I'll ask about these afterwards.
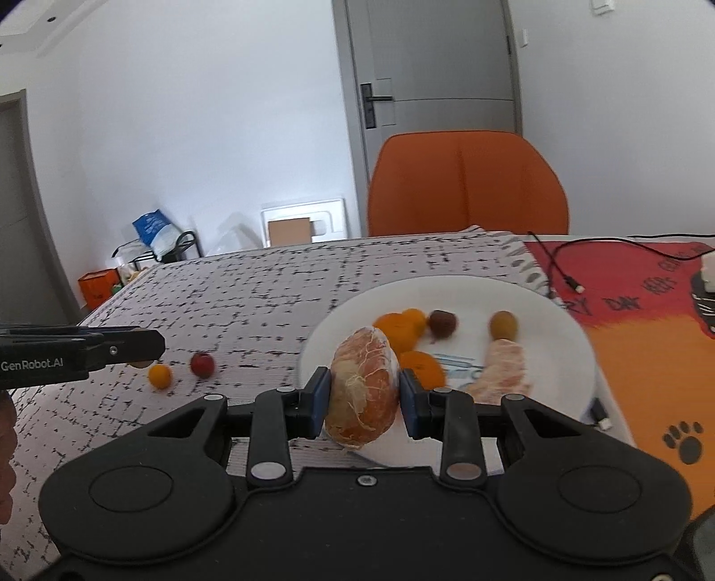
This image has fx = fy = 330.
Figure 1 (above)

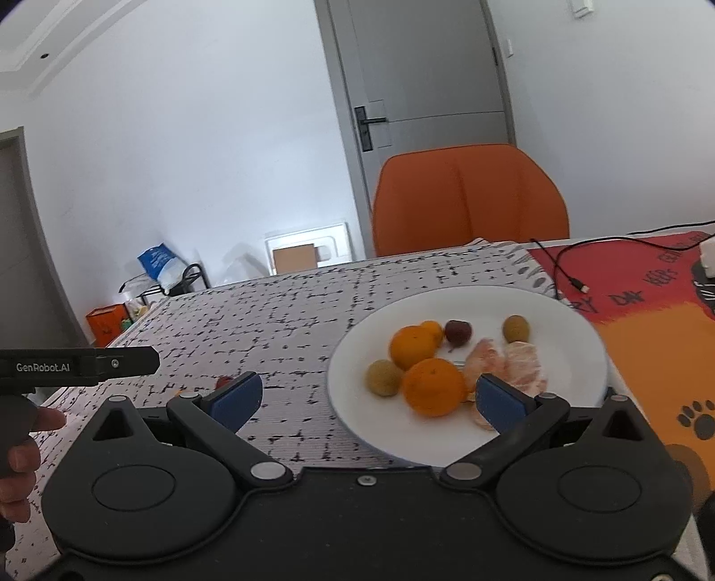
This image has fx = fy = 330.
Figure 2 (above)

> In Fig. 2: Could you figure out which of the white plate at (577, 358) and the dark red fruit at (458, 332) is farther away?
the dark red fruit
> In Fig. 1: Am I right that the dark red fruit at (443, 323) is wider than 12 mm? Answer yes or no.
yes
